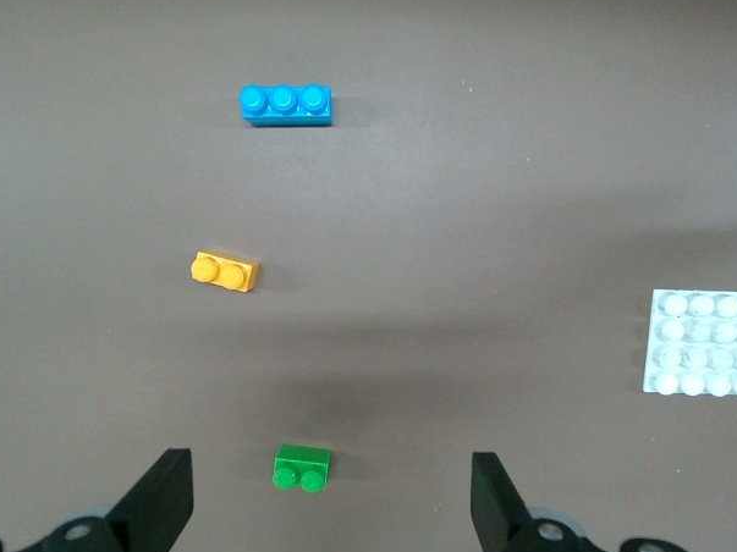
The camera is separated from the spot at pixel (380,181) by 55.1 cm.
The depth at the spot at pixel (707,398) is 58.2 cm.
The distance from the spot at pixel (380,181) to the spot at pixel (275,479) is 36.3 cm.
